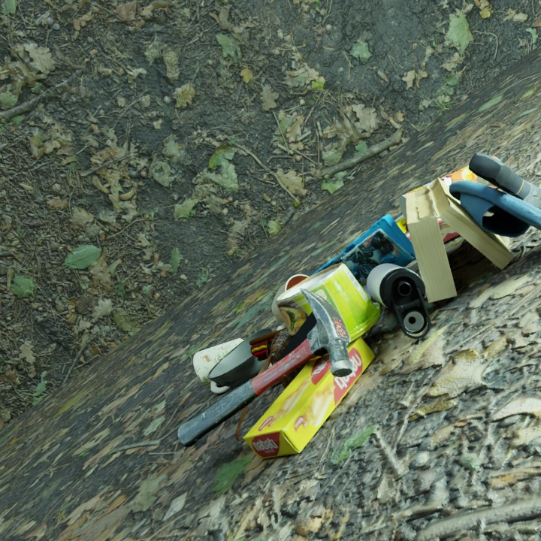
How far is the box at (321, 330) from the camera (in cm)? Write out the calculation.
Edges: (342, 265), (342, 379)
True size across the view ≈ 19.8 cm
Size in pixels = 379 - 265 = 114 px
Focal length ≈ 690 px
Depth = focal length × true size / size in pixels = 690 × 19.8 / 114 = 119.8 cm
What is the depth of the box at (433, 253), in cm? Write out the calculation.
Edges: (405, 193), (456, 295)
True size across the view ≈ 17.9 cm
Size in pixels = √((456 - 405)² + (295 - 193)²) = 114 px
Depth = focal length × true size / size in pixels = 690 × 17.9 / 114 = 108.3 cm
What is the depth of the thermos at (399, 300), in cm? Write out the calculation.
Edges: (372, 269), (428, 329)
True size across the view ≈ 12.6 cm
Size in pixels = √((428 - 372)² + (329 - 269)²) = 82 px
Depth = focal length × true size / size in pixels = 690 × 12.6 / 82 = 106.0 cm
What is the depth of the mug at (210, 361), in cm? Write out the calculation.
Edges: (218, 344), (218, 394)
True size across the view ≈ 9.9 cm
Size in pixels = 394 - 344 = 50 px
Depth = focal length × true size / size in pixels = 690 × 9.9 / 50 = 136.6 cm
